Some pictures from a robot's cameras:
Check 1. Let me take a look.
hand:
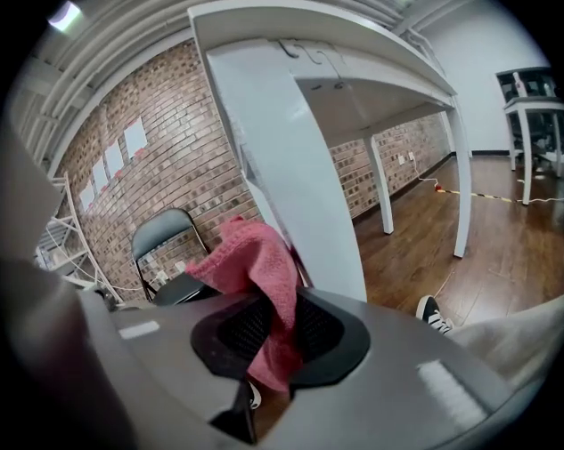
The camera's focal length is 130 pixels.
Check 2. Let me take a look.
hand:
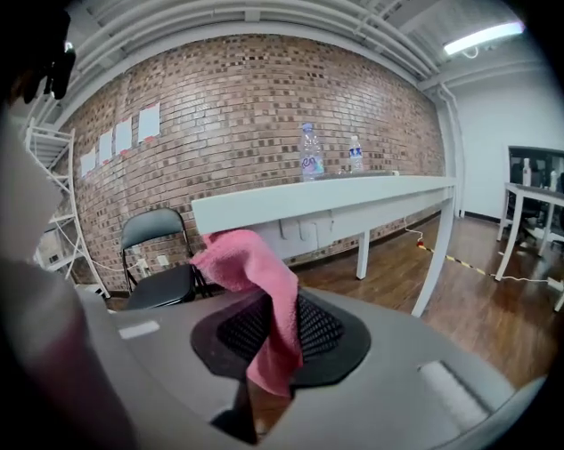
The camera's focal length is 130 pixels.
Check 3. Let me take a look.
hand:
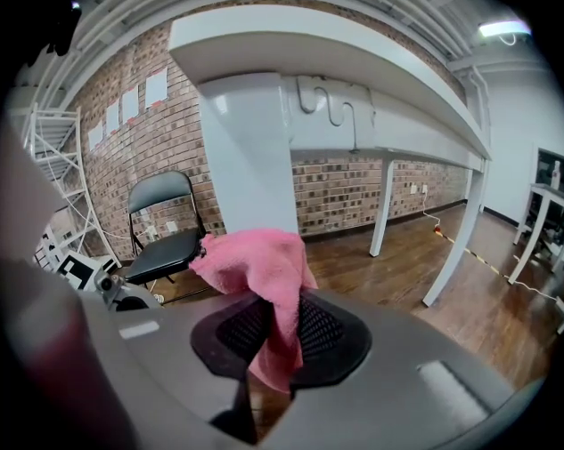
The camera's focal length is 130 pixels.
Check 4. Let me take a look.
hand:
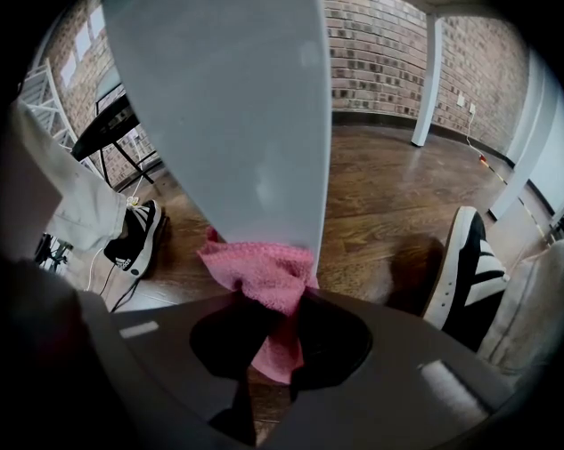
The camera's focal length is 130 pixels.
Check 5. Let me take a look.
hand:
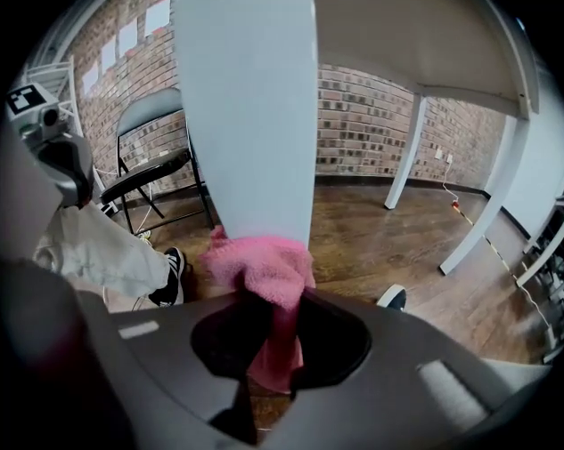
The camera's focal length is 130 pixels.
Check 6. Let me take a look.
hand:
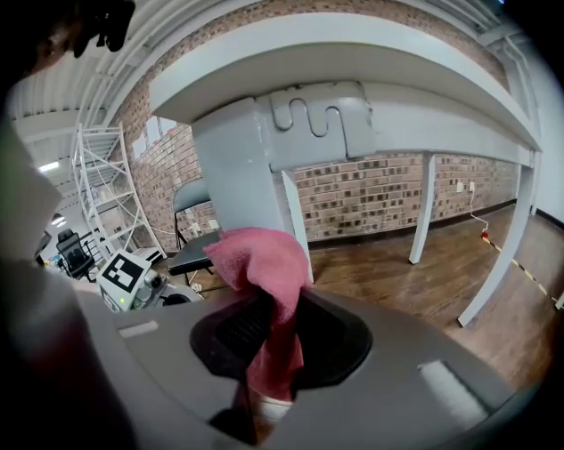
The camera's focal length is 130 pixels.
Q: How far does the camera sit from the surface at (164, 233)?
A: 1.410 metres
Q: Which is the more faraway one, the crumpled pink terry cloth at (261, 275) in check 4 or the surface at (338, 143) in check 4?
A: the surface at (338, 143) in check 4
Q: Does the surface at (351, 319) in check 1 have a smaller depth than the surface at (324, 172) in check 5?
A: yep
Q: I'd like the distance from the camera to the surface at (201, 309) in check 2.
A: 0.058 metres
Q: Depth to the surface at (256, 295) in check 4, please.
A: 0.081 metres
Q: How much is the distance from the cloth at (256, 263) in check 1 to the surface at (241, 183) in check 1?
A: 0.884 metres
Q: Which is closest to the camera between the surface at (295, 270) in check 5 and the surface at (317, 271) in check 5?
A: the surface at (295, 270) in check 5
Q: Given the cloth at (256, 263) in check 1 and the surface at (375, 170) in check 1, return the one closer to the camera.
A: the cloth at (256, 263) in check 1
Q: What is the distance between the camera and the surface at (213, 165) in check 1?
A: 0.814 metres
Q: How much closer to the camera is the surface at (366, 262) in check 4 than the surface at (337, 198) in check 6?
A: 0.714 metres
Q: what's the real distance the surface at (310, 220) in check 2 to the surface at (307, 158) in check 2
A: 0.327 metres
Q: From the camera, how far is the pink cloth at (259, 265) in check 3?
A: 0.086 metres
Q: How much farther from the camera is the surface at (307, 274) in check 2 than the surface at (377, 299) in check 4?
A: 0.972 metres
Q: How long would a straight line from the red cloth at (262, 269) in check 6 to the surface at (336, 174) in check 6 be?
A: 0.924 metres
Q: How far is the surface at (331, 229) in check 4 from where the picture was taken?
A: 0.251 metres
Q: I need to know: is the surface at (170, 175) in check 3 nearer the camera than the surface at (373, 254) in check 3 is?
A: yep
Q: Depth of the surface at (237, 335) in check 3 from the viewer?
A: 0.063 metres
